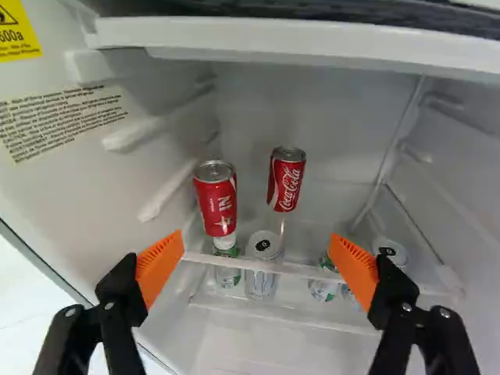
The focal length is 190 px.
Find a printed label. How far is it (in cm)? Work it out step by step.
Position in the image: (66, 121)
Edge pixels: (58, 91), (67, 143)
Span in the image = √((67 - 58)² + (143 - 91)²) = 53 px
Physical span ≈ 3.2 cm
Depth = focal length × physical span / span in the image = 190 × 3.2 / 53 = 11.5 cm
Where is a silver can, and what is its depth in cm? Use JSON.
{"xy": [260, 286], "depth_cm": 32.7}
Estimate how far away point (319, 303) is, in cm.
38.3
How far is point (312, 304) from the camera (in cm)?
38.2
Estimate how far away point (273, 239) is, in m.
0.309
